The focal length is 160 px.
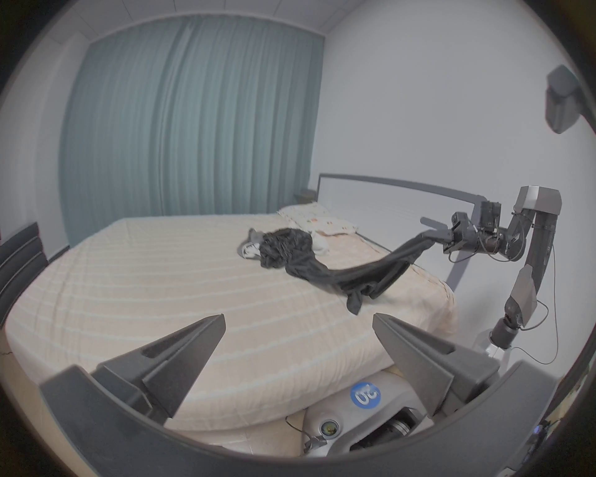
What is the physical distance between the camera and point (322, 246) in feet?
2.708

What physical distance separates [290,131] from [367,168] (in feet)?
3.662

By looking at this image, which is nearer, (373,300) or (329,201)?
(373,300)

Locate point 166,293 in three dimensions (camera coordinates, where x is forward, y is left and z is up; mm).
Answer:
(431, 432, -182)

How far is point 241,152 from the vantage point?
1.556 metres

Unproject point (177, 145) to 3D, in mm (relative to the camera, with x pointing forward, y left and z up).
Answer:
(1264, 1214, 945)

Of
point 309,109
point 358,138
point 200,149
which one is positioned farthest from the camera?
point 309,109

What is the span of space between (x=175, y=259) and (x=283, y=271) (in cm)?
49.5

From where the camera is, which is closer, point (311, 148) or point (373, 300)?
point (373, 300)

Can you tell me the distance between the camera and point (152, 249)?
66.3 cm

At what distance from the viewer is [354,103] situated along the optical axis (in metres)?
1.098

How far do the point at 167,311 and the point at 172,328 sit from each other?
7.2 centimetres

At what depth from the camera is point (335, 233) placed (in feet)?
3.745

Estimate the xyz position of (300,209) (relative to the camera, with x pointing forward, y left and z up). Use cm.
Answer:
(145.7, -3.5, 26.3)

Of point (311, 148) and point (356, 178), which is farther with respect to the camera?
point (311, 148)

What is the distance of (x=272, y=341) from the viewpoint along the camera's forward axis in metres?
0.358

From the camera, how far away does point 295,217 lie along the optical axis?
130.1cm

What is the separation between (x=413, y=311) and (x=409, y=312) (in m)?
0.023

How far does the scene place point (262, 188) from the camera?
1.787 m

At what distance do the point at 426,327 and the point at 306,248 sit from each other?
24.87 inches

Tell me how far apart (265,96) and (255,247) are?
5.719ft

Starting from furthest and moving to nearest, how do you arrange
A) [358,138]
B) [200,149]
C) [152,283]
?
[200,149] > [358,138] > [152,283]

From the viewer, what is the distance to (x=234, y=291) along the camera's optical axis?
50.9 centimetres
